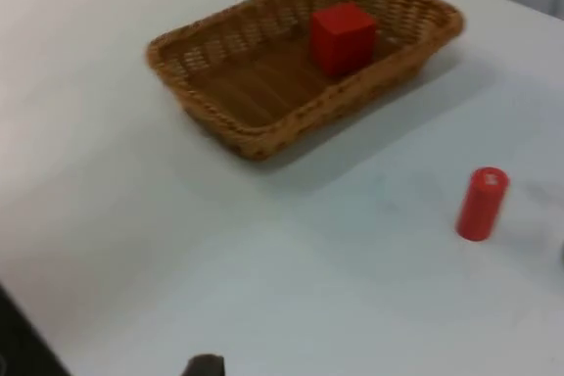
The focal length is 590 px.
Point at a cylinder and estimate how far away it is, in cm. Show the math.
Position in the image: (483, 203)
Edge pixels: (469, 240), (494, 167)
Span in the image = √((494 − 469)² + (240 − 167)²) = 77 px
Actual span ≈ 6.6 cm
Distance = focal length × actual span / span in the image = 590 × 6.6 / 77 = 50.6 cm
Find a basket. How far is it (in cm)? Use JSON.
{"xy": [232, 128], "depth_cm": 52.4}
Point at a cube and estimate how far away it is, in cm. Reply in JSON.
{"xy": [341, 39], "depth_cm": 60.3}
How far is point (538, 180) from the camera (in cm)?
54.0
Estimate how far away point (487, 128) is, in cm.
59.0
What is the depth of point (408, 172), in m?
0.56
